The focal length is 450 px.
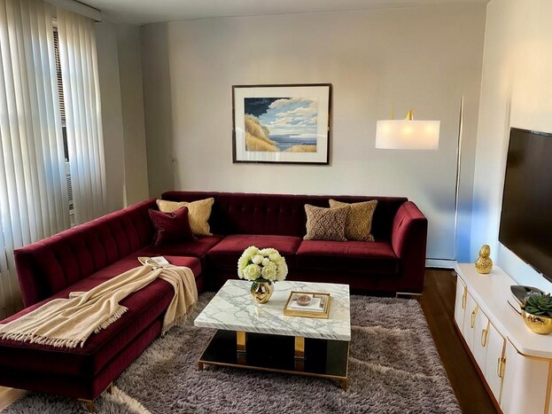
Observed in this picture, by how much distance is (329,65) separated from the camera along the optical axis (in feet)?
15.1

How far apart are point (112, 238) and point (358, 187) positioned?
8.18 ft

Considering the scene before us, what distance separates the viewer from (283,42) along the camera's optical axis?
4.64m

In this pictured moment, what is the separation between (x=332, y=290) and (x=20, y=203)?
2457 mm

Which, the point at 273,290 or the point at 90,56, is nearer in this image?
the point at 273,290

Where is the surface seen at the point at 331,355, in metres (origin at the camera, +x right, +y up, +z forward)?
(0.34, -0.90, 2.73)

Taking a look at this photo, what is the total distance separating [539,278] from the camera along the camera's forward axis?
2816 mm

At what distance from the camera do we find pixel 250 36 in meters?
4.70

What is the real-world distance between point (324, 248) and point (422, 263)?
805 millimetres

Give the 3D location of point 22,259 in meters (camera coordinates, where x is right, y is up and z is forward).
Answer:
(-1.61, -0.33, 2.87)

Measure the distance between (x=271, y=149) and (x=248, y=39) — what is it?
1166 mm

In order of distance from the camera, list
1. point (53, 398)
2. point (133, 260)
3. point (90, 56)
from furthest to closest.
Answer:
1. point (90, 56)
2. point (133, 260)
3. point (53, 398)

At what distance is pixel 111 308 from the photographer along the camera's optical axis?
2.63 m

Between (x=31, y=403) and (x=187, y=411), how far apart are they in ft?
2.82

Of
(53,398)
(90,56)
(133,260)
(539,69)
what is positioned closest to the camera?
(53,398)

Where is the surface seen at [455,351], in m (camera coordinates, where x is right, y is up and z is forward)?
(1.20, -0.96, 3.01)

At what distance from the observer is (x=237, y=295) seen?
305cm

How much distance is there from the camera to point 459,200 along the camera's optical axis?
4.55m

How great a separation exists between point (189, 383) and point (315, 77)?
323 cm

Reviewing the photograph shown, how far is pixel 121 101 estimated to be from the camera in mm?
4850

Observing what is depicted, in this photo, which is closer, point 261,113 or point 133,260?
point 133,260

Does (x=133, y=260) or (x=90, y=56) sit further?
(x=90, y=56)

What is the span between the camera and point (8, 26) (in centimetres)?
332
